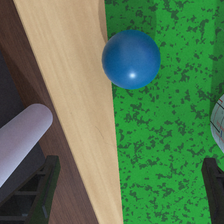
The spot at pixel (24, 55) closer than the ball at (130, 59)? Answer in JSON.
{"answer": false}

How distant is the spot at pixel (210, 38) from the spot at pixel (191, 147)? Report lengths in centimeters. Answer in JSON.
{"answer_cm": 9.3}

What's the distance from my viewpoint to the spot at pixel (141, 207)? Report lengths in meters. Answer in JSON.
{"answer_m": 0.271}

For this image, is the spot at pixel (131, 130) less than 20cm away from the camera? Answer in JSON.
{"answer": false}

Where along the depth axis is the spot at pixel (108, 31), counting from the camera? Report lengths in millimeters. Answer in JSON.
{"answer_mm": 226}

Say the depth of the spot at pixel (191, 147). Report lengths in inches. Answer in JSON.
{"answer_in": 9.8}

